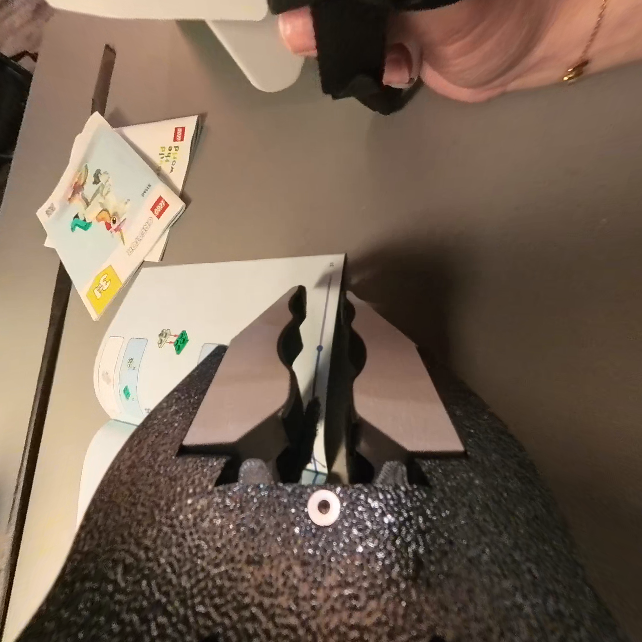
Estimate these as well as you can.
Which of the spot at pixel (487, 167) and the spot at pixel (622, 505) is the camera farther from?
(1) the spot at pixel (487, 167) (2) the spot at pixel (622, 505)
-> 1
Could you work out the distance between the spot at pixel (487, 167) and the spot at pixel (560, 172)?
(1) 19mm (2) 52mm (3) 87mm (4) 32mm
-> 4
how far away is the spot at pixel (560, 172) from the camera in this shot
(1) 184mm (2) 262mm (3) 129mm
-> 3
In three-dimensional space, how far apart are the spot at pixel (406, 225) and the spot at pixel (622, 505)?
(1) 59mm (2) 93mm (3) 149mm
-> 3
